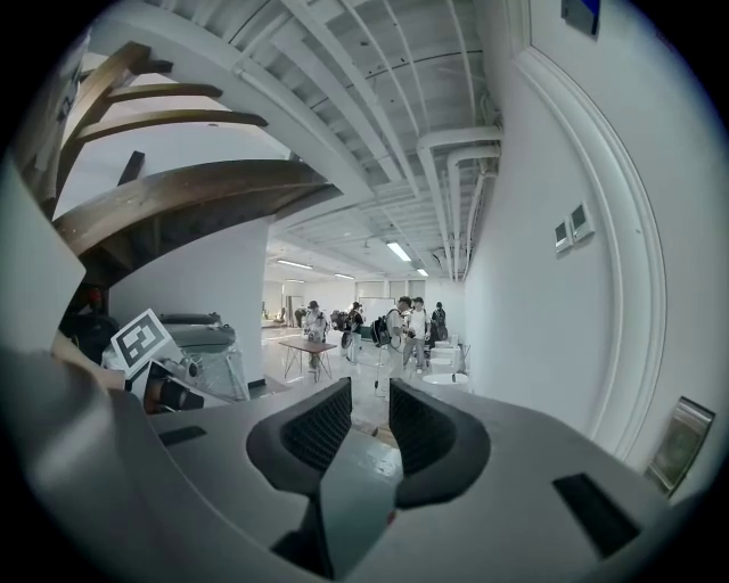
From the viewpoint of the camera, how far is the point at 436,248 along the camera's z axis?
357.2 centimetres

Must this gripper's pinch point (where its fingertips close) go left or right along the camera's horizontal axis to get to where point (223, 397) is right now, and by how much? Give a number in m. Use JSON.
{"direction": "left", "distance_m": 0.736}

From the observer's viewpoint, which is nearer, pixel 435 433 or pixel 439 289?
pixel 435 433

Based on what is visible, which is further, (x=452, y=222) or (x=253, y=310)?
(x=253, y=310)

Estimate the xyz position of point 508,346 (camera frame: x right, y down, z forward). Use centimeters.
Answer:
(91.4, 33.3, 92.0)

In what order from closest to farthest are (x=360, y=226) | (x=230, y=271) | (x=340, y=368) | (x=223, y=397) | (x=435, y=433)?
(x=435, y=433), (x=223, y=397), (x=230, y=271), (x=360, y=226), (x=340, y=368)

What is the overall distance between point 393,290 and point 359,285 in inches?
36.37

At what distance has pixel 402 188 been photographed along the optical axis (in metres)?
1.49

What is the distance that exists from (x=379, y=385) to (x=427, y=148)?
3.32 meters

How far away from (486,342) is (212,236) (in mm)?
3322

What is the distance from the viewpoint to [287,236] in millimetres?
3198

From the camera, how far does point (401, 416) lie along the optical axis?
0.09 metres

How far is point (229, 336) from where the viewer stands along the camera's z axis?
0.76 m

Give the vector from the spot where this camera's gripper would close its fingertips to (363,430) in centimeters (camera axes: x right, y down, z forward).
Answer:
(-4.5, 132.2, 137.7)

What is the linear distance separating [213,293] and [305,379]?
213.4cm

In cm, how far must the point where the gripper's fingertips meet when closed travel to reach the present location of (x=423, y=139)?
124.5

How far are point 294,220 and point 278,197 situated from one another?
1.892 feet

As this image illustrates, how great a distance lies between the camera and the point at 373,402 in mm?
2422

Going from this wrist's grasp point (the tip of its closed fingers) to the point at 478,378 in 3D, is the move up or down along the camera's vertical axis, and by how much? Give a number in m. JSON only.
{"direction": "down", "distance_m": 0.991}

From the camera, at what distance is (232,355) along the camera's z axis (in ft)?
2.35

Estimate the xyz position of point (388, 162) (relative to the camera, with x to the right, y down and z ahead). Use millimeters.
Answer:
(149, -999, 1089)

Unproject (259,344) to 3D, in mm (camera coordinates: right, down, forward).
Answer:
(-1548, 685, 2136)

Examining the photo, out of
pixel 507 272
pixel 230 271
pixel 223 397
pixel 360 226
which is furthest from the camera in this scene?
pixel 360 226

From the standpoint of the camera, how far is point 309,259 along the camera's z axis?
395.8 centimetres

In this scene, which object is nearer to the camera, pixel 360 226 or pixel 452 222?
pixel 452 222

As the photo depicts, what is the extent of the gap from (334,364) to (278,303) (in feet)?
6.83

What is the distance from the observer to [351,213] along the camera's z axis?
6.656 ft
